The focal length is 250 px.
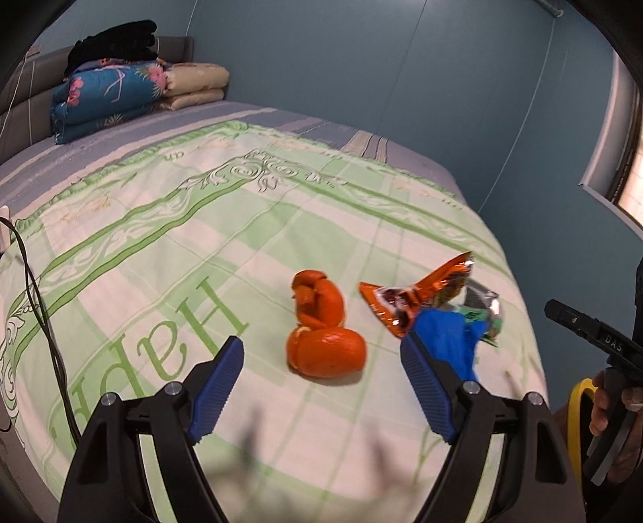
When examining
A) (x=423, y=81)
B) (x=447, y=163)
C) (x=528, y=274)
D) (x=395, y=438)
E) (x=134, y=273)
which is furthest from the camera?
(x=447, y=163)

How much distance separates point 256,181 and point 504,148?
1595 millimetres

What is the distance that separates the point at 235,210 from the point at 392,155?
960 mm

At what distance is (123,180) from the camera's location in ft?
1.14

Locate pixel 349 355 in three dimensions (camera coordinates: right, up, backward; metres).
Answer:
(0.022, -0.065, -0.185)

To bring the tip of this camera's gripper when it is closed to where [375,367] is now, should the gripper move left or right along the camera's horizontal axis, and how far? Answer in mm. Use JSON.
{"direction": "right", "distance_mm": 50}

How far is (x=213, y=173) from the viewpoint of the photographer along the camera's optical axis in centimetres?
42.1

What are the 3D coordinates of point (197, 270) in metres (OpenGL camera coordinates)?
(-0.137, 0.002, -0.248)

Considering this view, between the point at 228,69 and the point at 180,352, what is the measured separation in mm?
2079

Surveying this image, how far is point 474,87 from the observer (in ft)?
3.15

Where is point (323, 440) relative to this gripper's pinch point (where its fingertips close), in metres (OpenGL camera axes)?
(0.002, -0.090, -0.023)

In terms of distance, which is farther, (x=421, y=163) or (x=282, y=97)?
(x=282, y=97)

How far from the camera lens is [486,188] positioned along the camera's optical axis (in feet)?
4.34

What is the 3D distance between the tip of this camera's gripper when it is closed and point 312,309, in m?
0.10

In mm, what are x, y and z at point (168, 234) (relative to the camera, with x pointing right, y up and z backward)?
(-201, 50, -279)

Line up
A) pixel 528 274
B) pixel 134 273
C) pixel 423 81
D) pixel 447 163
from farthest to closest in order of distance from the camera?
pixel 447 163 → pixel 423 81 → pixel 528 274 → pixel 134 273

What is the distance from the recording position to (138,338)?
169 millimetres

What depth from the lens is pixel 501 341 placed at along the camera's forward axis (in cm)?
26.1

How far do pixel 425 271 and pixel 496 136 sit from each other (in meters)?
1.48

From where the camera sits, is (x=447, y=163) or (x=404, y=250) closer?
(x=404, y=250)

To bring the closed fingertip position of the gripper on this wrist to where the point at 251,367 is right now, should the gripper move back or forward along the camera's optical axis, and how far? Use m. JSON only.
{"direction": "forward", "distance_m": 0.056}

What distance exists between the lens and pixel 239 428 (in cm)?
14.7

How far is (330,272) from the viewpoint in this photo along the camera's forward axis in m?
0.30

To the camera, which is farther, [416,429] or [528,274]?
[528,274]

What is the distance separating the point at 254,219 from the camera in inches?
13.52

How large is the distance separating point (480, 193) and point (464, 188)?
0.12 meters

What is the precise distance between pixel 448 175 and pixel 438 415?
55.65 inches
